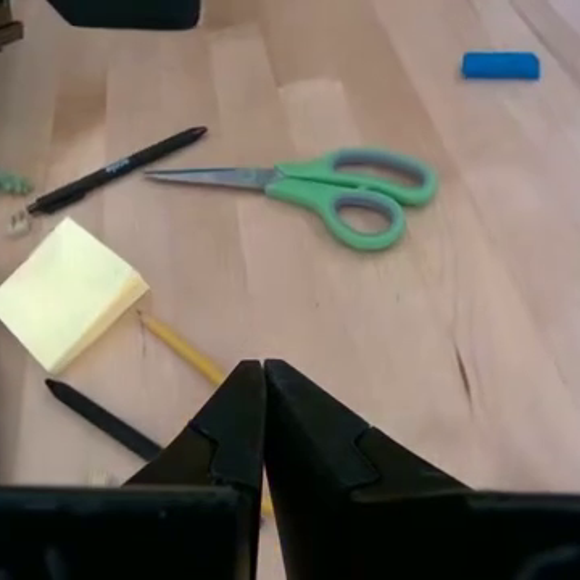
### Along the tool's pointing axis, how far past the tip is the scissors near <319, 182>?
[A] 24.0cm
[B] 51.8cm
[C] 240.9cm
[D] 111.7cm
A

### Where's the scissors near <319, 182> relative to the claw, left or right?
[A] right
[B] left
A

